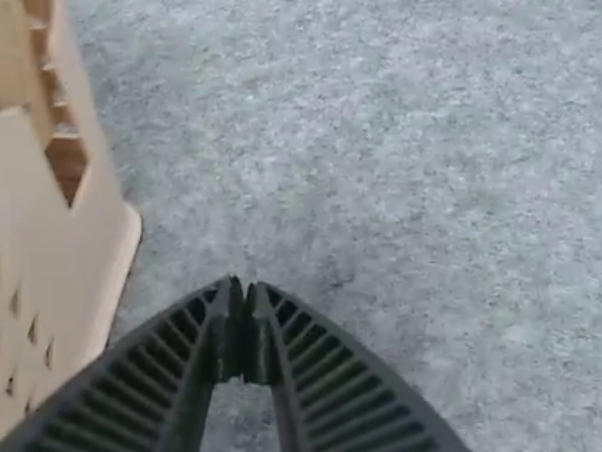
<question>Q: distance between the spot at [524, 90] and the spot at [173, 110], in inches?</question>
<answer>The distance is about 6.5 inches.</answer>
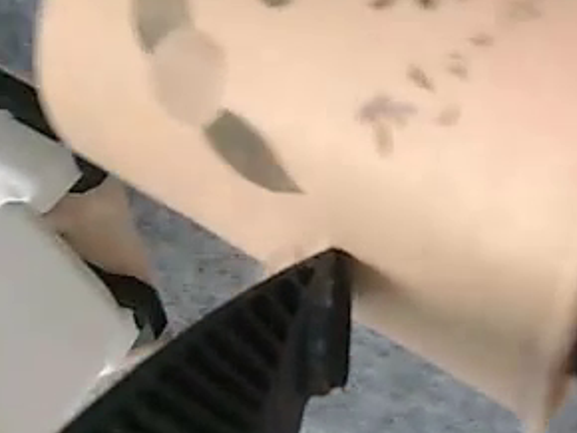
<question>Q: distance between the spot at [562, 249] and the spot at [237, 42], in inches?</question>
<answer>The distance is about 2.4 inches.</answer>
